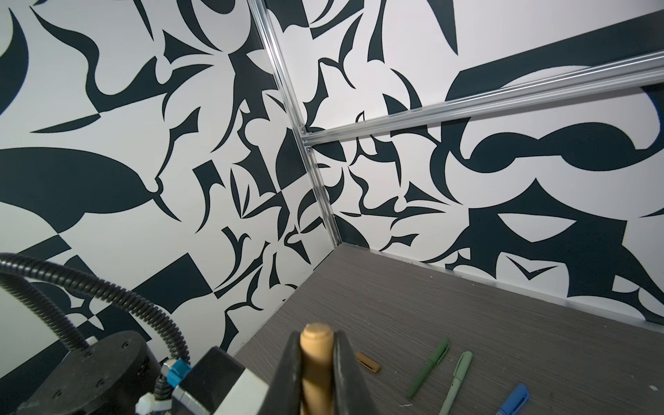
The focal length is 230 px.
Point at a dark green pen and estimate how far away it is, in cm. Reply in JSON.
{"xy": [430, 366], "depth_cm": 46.0}
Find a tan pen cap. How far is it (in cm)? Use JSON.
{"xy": [315, 354], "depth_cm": 8.0}
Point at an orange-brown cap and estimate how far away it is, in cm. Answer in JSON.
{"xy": [368, 363], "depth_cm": 50.4}
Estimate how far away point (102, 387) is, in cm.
15.2
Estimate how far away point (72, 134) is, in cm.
45.7
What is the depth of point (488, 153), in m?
0.48
